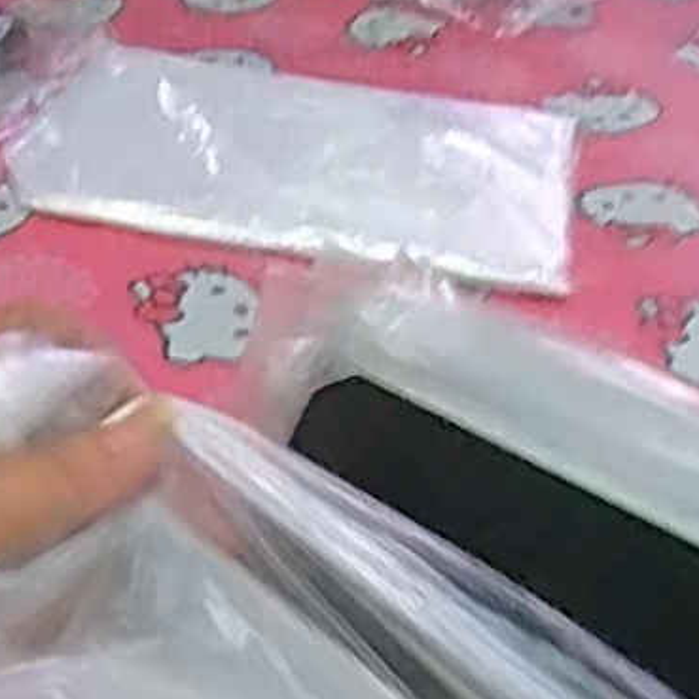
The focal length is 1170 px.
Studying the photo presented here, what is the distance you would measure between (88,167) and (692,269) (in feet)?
1.205

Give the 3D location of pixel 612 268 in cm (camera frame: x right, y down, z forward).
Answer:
(15.3, -4.7, 69.6)

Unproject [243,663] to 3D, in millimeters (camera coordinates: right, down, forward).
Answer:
(-22, 65, 240)

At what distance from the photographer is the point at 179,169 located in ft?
2.359

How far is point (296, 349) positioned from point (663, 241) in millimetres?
429

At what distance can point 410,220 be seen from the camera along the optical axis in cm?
68.5

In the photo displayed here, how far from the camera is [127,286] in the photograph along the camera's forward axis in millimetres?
649

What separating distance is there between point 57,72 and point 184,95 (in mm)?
93

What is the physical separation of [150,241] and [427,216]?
0.529ft

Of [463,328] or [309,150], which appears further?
[309,150]

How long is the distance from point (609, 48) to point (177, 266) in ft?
1.483

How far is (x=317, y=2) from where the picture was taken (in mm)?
963

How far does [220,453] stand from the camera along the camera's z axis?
0.843ft

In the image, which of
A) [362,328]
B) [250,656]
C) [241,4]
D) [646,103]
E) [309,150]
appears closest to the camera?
[250,656]

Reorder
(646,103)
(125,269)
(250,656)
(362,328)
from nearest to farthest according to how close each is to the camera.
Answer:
(250,656) → (362,328) → (125,269) → (646,103)

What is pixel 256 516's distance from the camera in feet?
0.827

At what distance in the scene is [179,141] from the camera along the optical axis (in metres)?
0.742

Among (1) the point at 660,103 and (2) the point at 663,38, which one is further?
(2) the point at 663,38

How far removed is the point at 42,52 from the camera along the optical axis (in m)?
0.821

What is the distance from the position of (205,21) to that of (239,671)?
763 mm

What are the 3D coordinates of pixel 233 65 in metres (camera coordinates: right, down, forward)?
(-0.084, -0.204, 0.852)

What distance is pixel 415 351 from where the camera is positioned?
350 mm

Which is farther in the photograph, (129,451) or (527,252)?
(527,252)
